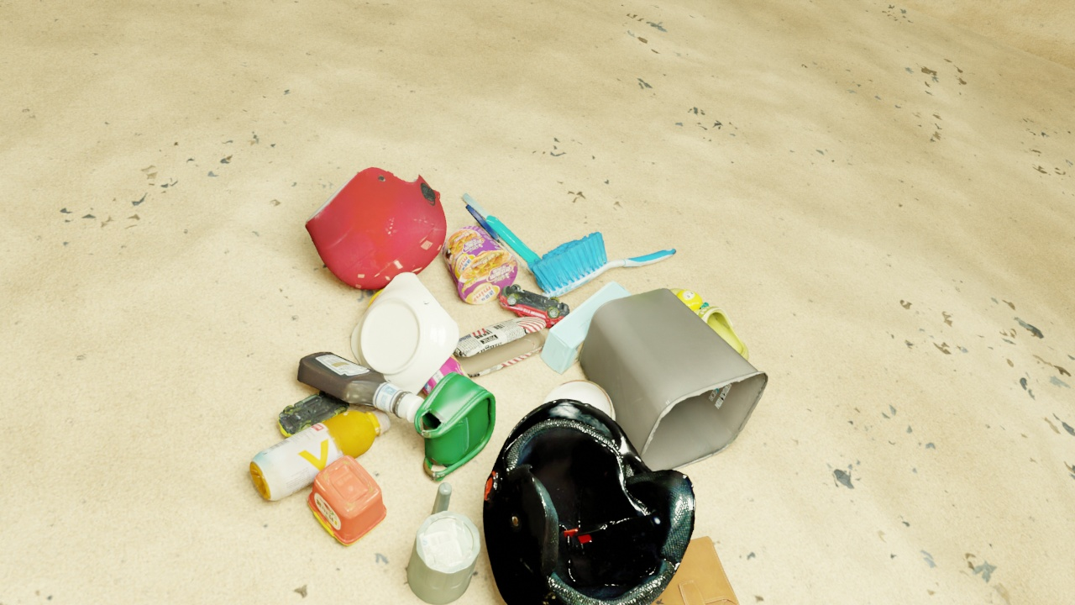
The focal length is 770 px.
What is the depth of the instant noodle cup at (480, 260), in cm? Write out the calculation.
Opposite edges: (449, 235), (499, 293)
Real size across the line of sight ≈ 12.8 cm
Apparent size = √((499 − 449)² + (293 − 235)²) = 77 px
Distance = focal length × real size ÷ apparent size = 770 × 12.8 ÷ 77 = 128.0 cm
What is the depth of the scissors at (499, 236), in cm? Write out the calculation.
Opposite edges: (463, 199), (534, 263)
Real size across the line of sight ≈ 16.8 cm
Apparent size = √((534 − 463)² + (263 − 199)²) = 96 px
Distance = focal length × real size ÷ apparent size = 770 × 16.8 ÷ 96 = 134.8 cm
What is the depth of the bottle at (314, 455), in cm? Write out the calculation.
Opposite edges: (254, 486), (385, 414)
Real size across the line of sight ≈ 20.2 cm
Apparent size = √((385 − 254)² + (486 − 414)²) = 149 px
Distance = focal length × real size ÷ apparent size = 770 × 20.2 ÷ 149 = 104.4 cm
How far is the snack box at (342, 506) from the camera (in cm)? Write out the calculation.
Opposite edges: (323, 469), (370, 531)
Real size across the line of sight ≈ 10.0 cm
Apparent size = √((370 − 323)² + (531 − 469)²) = 78 px
Distance = focal length × real size ÷ apparent size = 770 × 10.0 ÷ 78 = 98.7 cm
